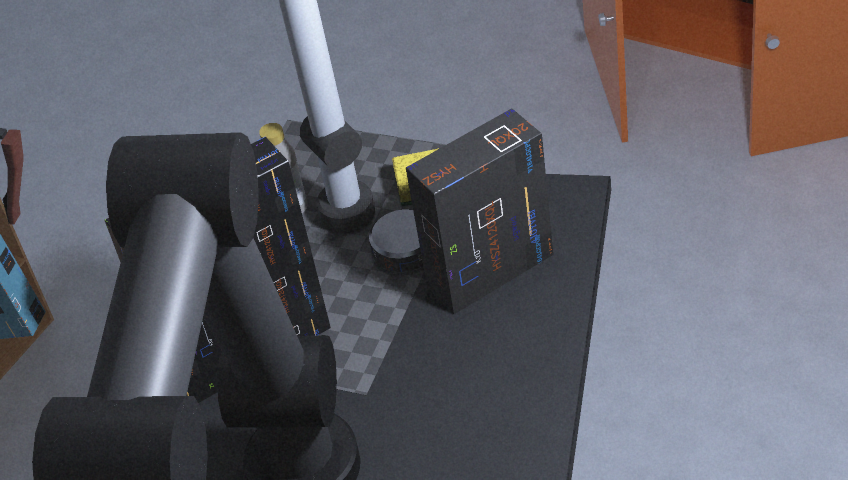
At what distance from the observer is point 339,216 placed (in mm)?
2057

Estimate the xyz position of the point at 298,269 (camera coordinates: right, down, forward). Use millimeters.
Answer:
(-147, 35, 1876)

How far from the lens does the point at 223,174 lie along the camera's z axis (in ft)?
4.387

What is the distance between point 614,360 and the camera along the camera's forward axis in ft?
9.981

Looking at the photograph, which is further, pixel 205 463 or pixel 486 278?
pixel 486 278

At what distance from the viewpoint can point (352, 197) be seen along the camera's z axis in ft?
6.751

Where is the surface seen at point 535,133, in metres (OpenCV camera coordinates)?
(0.130, -0.124, 1.861)

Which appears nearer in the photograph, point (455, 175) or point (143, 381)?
point (143, 381)

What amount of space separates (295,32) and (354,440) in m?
0.476

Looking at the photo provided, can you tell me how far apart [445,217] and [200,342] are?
1.048ft

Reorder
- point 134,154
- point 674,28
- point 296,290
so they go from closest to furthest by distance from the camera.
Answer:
1. point 134,154
2. point 296,290
3. point 674,28

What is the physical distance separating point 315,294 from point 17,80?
2.176m

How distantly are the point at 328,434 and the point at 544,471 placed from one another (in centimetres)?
24.5

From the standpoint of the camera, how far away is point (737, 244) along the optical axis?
3.209 meters

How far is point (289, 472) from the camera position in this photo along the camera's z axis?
176.9 centimetres

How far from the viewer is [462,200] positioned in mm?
1847

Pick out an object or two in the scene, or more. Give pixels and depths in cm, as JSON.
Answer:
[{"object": "box", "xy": [481, 209], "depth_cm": 187.6}]

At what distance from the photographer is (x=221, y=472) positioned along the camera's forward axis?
183.8cm
